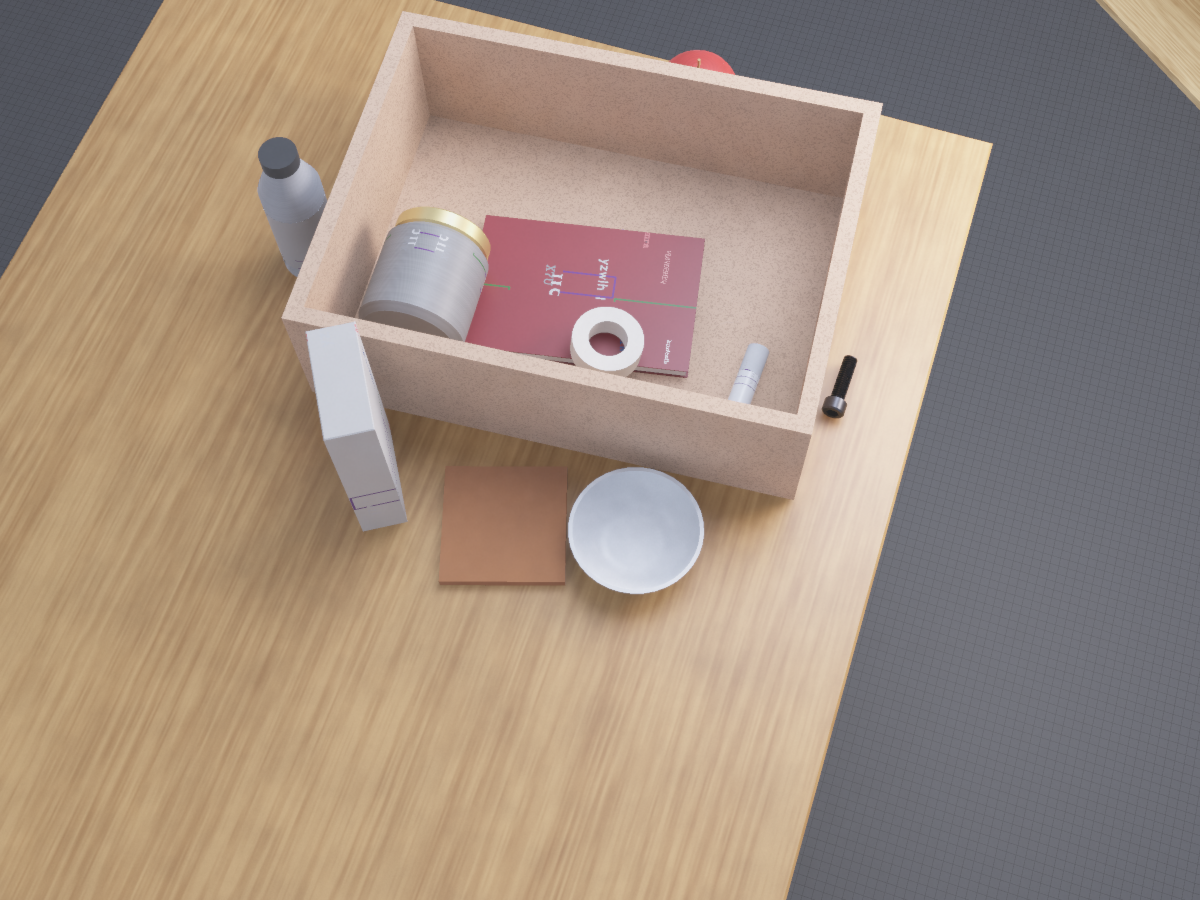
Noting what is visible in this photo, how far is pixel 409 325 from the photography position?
114.9cm

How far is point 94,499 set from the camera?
3.811ft

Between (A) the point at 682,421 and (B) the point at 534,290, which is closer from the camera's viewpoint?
(A) the point at 682,421

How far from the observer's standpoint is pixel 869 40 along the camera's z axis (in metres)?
2.206

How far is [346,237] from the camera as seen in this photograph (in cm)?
115.7

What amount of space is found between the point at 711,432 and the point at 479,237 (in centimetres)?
25.9

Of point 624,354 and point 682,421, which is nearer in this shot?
point 682,421

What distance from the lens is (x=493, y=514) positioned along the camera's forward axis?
1143 mm

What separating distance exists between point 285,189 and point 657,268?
1.016 ft

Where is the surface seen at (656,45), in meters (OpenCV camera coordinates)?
(0.085, -0.609, 2.208)

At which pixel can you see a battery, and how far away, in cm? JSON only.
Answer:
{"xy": [749, 373], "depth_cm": 117.7}

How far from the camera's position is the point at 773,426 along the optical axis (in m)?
1.048

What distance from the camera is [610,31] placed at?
2.220 meters

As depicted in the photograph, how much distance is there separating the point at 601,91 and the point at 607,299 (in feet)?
0.569

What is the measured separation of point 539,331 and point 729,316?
159mm

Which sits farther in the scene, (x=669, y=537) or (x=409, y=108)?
(x=409, y=108)

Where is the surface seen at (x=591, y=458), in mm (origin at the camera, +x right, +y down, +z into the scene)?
(-7, 7, 1171)

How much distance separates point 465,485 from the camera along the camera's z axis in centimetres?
115.3

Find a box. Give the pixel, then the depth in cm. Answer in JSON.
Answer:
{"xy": [355, 425], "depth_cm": 99.8}
